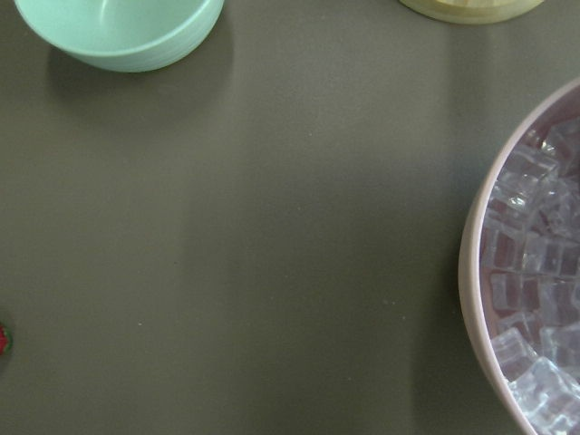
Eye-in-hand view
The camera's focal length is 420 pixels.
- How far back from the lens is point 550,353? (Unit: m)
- 0.201 meters
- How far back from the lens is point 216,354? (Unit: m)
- 0.260 meters
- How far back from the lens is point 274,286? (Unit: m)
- 0.265 meters
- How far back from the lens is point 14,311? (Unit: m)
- 0.273 meters
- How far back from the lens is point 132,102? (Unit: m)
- 0.294 meters
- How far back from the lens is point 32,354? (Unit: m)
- 0.267 meters
